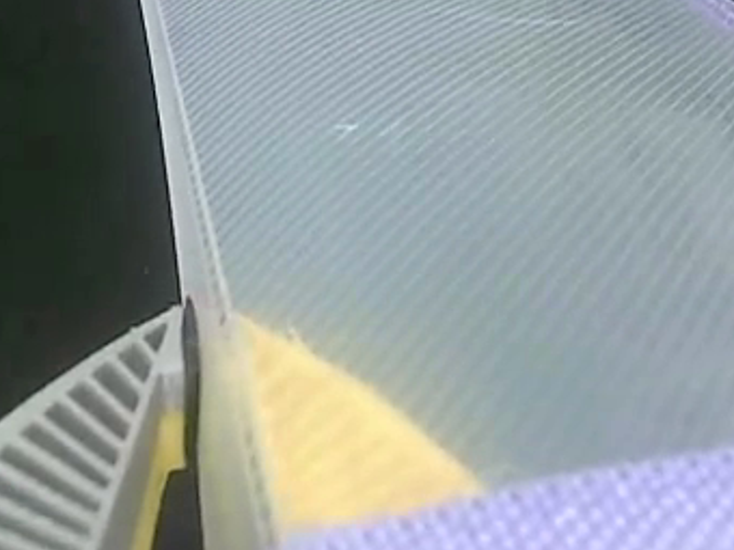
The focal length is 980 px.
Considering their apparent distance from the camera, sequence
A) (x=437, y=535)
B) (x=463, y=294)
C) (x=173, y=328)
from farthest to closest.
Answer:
1. (x=463, y=294)
2. (x=173, y=328)
3. (x=437, y=535)

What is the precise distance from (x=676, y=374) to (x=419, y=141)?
0.266ft

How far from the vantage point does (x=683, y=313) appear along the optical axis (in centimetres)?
23.6

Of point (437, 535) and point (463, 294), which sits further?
point (463, 294)

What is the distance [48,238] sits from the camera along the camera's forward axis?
253 mm

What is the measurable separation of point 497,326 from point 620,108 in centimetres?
7.5

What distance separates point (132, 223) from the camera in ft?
0.85

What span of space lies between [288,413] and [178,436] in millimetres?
17

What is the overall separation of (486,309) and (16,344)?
0.12 m

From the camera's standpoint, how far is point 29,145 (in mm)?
251

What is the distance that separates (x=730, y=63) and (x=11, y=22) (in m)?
0.20

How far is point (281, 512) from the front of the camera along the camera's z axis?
0.303 feet

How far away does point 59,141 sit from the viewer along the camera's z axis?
0.25 meters

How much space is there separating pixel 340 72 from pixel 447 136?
1.29 inches

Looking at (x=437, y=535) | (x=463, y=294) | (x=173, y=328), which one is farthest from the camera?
(x=463, y=294)

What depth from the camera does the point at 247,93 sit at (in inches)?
9.54

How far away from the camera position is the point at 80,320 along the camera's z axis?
255 millimetres

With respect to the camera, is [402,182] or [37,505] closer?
[37,505]

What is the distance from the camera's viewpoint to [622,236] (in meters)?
0.24

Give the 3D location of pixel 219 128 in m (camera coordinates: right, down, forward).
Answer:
(-0.036, -0.036, 0.236)

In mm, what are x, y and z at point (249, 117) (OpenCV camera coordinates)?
(-29, -39, 239)

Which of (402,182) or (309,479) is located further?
(402,182)

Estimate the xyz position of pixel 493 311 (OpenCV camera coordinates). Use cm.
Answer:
(2.9, 0.8, 23.3)
